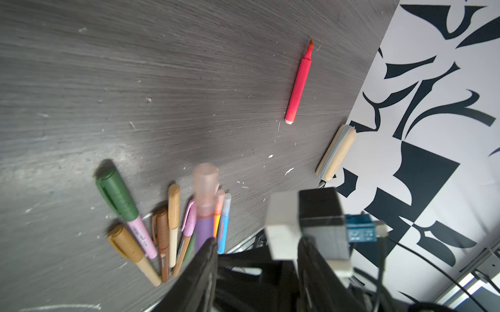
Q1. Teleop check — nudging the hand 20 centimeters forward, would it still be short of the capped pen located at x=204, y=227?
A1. no

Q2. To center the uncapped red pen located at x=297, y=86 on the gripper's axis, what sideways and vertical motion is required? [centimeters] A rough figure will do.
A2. 7 centimeters right, 5 centimeters up

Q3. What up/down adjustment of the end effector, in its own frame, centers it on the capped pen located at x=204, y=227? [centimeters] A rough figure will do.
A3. 12 centimeters down

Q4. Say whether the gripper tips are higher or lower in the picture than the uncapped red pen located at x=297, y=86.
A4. lower

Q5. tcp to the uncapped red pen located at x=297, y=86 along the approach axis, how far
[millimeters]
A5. 229 millimeters

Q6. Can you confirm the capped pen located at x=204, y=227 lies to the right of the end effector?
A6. no

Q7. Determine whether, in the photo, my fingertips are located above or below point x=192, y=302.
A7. above

